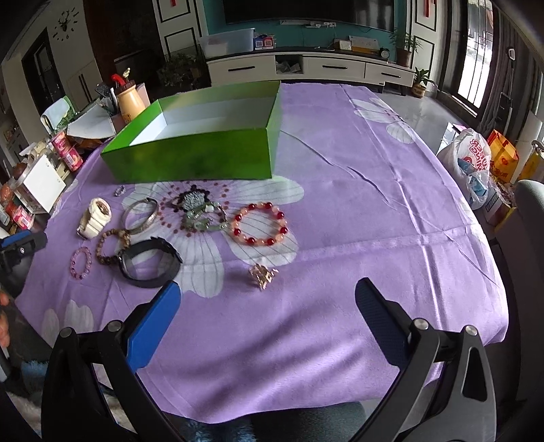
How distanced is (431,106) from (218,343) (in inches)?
106.78

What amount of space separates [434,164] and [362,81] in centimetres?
186.3

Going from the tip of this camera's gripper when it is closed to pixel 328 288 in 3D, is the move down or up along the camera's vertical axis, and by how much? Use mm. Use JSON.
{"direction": "down", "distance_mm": 23}

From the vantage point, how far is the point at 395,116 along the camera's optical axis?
37.2 cm

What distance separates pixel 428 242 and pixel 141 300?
31.9 centimetres

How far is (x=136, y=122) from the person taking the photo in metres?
0.31

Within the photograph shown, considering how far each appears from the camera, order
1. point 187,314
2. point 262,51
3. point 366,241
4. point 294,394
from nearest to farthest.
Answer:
1. point 294,394
2. point 187,314
3. point 366,241
4. point 262,51

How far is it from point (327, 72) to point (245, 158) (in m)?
1.87

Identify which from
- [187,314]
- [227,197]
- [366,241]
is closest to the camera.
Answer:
[187,314]

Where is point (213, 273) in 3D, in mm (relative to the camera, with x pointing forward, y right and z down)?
(193, -54, 51)

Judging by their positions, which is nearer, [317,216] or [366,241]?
[366,241]

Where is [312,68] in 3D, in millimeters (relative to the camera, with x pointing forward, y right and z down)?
(1469, 385, -1353)

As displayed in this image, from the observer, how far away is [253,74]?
5.003 ft

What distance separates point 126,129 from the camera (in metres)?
0.29

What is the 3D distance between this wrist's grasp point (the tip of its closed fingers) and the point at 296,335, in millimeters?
65

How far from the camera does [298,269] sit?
7.43 inches

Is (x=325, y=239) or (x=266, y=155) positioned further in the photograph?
(x=266, y=155)

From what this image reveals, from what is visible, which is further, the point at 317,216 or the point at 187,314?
the point at 317,216

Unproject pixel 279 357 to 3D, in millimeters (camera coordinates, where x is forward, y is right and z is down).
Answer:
(140, 9, 108)

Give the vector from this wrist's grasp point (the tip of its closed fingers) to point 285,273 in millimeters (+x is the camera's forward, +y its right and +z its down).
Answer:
(58, 14, 11)

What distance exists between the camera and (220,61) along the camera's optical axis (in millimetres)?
1391

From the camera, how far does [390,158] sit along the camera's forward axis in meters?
0.28

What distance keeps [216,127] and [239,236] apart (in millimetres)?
257

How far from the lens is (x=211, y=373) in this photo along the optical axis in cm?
13.4

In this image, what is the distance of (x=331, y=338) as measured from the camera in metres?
0.15

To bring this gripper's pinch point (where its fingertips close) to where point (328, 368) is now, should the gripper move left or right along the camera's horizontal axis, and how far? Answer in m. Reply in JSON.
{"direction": "right", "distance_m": 0.046}

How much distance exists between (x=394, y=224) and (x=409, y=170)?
121 mm
